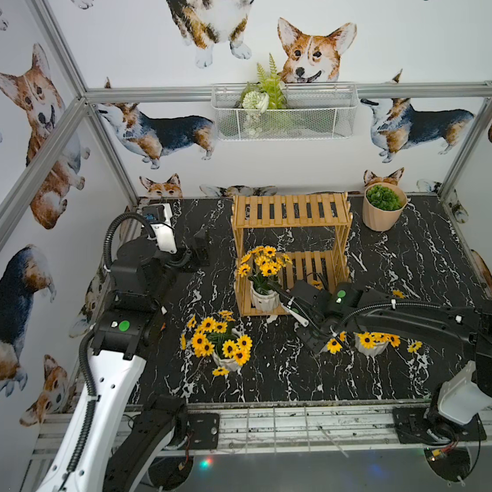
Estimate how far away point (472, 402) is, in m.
0.564
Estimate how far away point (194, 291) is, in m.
0.992
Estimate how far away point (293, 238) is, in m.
1.122
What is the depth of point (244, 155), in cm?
115.0
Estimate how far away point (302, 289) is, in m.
0.643
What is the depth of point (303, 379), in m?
0.830
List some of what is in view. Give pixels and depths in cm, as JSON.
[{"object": "tan pot green plant", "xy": [383, 203], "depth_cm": 106.4}, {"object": "green fern white flower", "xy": [267, 93], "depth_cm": 83.4}, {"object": "aluminium front rail", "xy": [238, 429], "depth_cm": 76.4}]
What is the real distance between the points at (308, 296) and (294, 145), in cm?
63.4
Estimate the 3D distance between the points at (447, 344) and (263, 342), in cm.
52.3
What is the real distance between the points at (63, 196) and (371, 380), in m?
0.923
